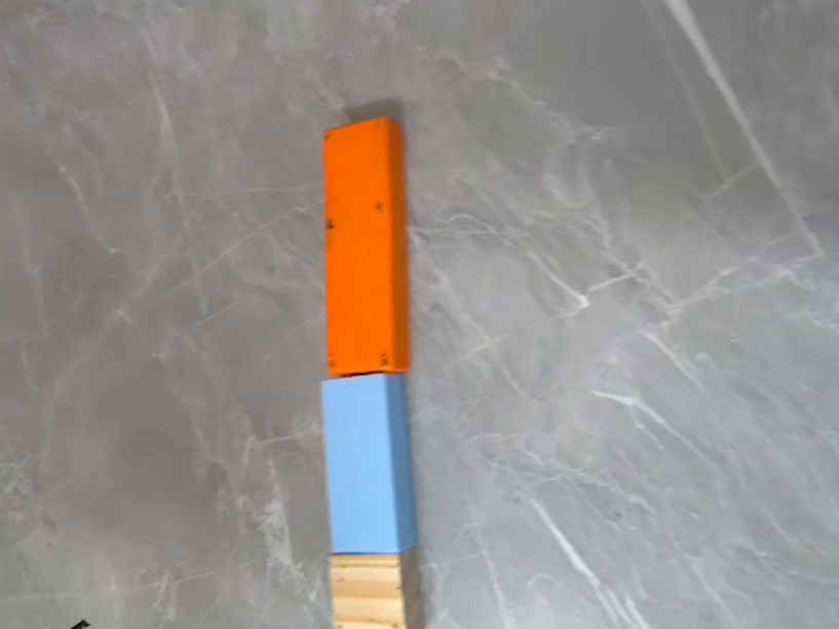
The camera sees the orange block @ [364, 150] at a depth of 25.9 cm.
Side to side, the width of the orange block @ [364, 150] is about 3.1 cm.
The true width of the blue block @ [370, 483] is 3.2 cm.
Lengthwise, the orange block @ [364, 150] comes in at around 8.8 cm.
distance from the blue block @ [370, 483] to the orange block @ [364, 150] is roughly 11.5 cm
